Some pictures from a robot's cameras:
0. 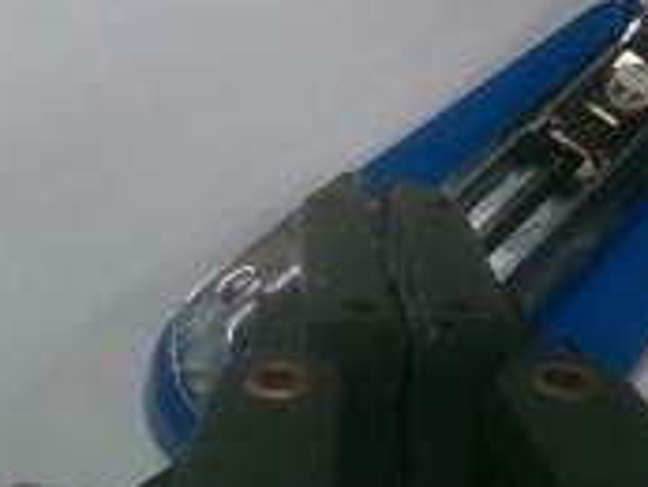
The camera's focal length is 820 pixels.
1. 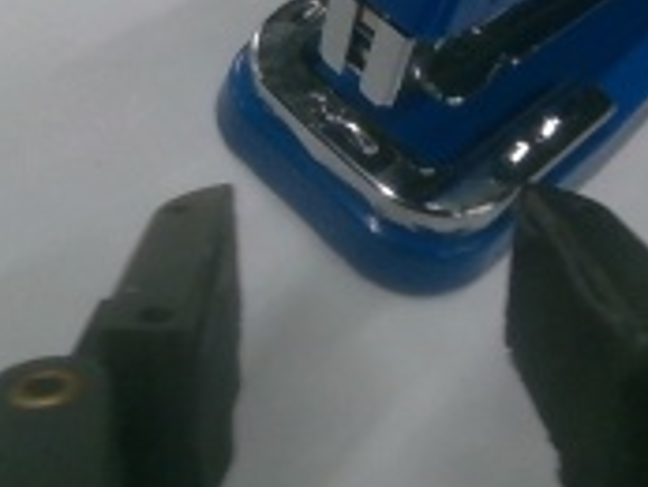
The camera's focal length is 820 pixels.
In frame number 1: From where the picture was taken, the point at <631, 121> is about 15.4 centimeters away.
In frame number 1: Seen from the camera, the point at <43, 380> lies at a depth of 6.9 centimeters.
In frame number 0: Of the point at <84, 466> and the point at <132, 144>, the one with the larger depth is the point at <132, 144>.
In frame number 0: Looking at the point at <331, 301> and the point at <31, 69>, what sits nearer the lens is the point at <331, 301>.
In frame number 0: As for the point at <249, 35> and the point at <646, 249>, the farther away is the point at <249, 35>.
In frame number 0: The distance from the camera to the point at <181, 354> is 9.9 centimeters.
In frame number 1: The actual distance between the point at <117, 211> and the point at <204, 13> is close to 5.1 centimeters.
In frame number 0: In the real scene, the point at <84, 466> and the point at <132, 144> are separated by 6.4 centimeters, point to point.
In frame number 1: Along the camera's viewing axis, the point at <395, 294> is 13.6 centimeters out.
